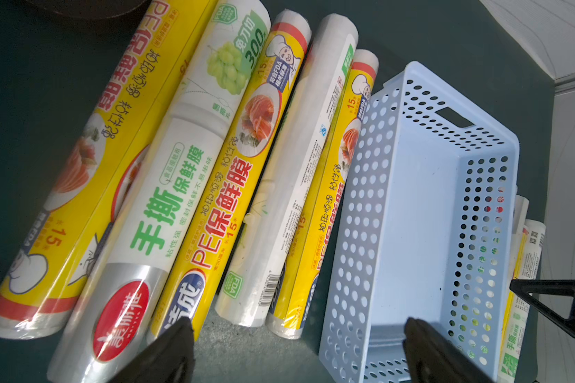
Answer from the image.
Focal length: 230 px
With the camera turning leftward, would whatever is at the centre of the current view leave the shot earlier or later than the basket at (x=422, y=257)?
later
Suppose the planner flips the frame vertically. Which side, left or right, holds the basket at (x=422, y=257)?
right
